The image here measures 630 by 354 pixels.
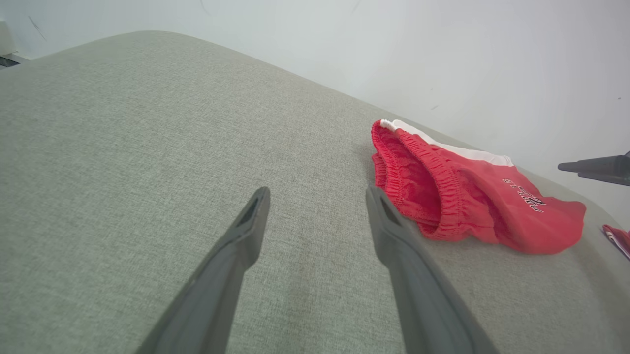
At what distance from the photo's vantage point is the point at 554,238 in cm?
23.5

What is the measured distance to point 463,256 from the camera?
0.711ft

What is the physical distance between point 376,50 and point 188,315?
599 mm

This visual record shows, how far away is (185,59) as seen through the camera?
0.315 meters

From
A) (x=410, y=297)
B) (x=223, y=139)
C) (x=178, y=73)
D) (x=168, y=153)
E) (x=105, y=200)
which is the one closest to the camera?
(x=410, y=297)

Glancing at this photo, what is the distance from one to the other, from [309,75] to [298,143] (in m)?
0.394

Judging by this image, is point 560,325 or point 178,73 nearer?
point 560,325

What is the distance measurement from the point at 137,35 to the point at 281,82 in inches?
9.75

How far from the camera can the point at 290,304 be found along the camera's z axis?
0.151m

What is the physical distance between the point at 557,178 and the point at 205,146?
35.58 inches

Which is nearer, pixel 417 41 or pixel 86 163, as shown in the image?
pixel 86 163

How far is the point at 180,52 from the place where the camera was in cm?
32.9

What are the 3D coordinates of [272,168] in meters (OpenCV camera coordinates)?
(-0.039, -0.016, 0.214)

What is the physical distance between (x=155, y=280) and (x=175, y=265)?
1.3 cm

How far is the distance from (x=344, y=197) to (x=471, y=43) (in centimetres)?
51.6

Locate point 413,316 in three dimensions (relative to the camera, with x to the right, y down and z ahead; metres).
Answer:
(0.026, 0.035, 0.063)

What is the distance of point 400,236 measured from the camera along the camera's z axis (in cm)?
7.7

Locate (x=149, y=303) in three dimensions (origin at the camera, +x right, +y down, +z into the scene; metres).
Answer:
(-0.094, 0.067, 0.130)

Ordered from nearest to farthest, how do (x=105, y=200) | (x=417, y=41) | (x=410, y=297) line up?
1. (x=410, y=297)
2. (x=105, y=200)
3. (x=417, y=41)

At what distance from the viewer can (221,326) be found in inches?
2.43

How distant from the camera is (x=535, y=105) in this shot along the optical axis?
0.548 m

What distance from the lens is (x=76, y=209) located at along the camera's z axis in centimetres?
14.6
